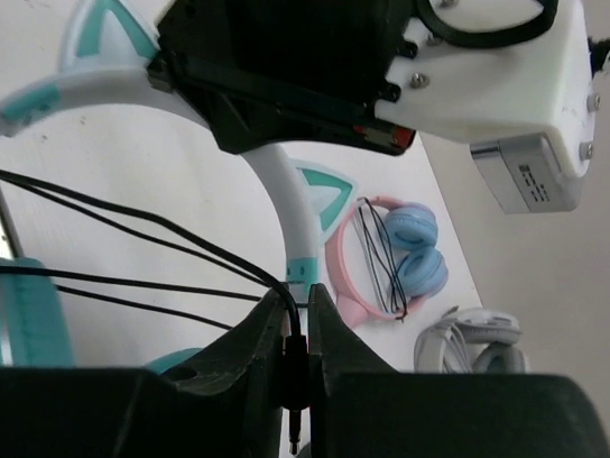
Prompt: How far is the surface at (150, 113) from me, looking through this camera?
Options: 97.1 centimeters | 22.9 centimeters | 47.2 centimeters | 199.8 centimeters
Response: 47.2 centimeters

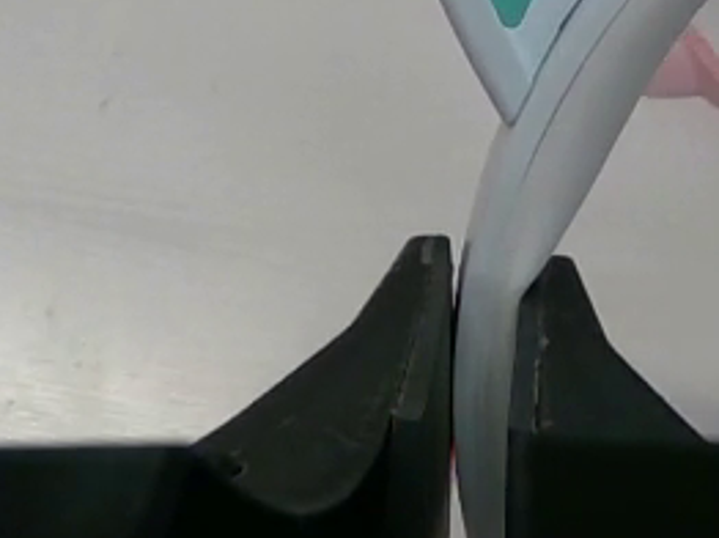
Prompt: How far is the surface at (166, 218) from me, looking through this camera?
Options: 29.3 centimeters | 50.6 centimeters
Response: 50.6 centimeters

